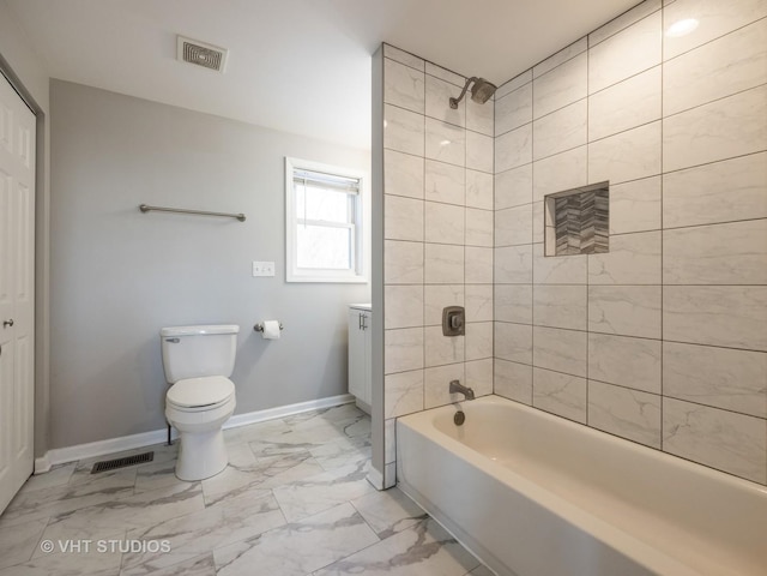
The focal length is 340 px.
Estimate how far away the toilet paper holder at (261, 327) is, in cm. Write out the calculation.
Endpoints: (252, 327), (283, 326)
Physical size ≈ 23.0 cm
Size in pixels = √((283 - 252)² + (327 - 326)²) = 31 px
Depth = focal length × physical size / size in pixels = 340 × 23.0 / 31 = 252.3 cm
